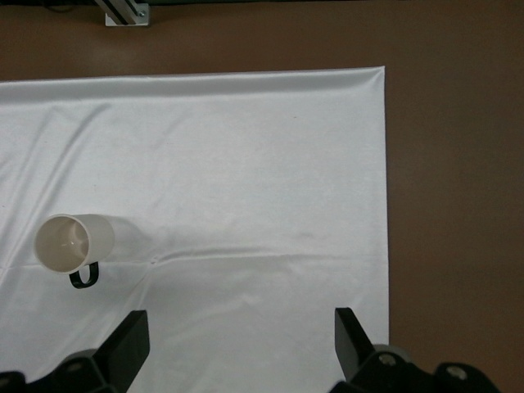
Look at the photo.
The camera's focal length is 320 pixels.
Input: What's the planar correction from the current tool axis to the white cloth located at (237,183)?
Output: left by 32 millimeters, up by 37 millimeters
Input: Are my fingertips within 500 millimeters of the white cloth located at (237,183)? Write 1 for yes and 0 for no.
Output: 1
